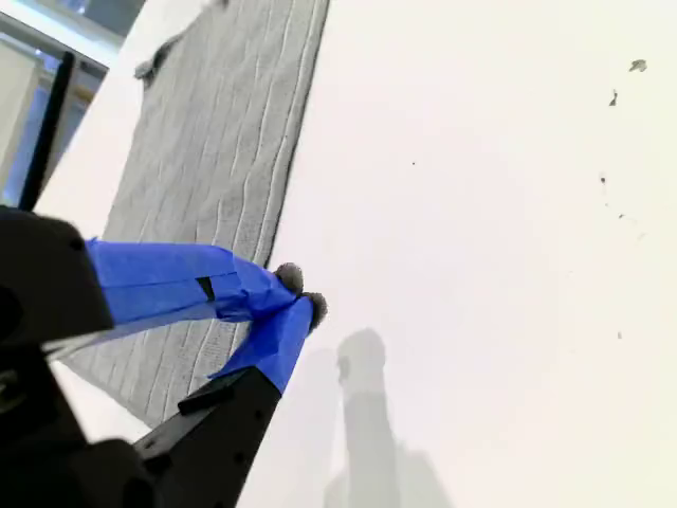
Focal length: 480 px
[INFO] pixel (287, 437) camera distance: 17 cm.
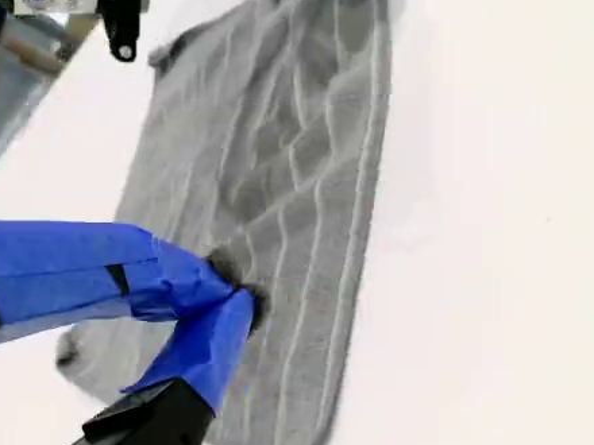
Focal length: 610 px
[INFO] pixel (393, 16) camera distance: 30 cm.
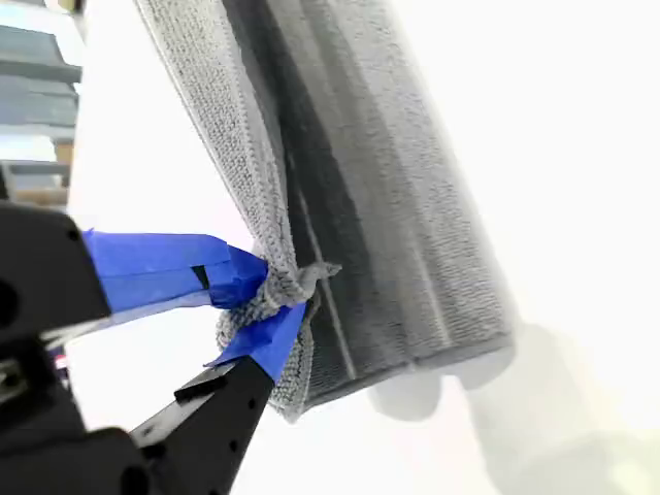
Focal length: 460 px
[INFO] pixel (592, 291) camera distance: 15 cm.
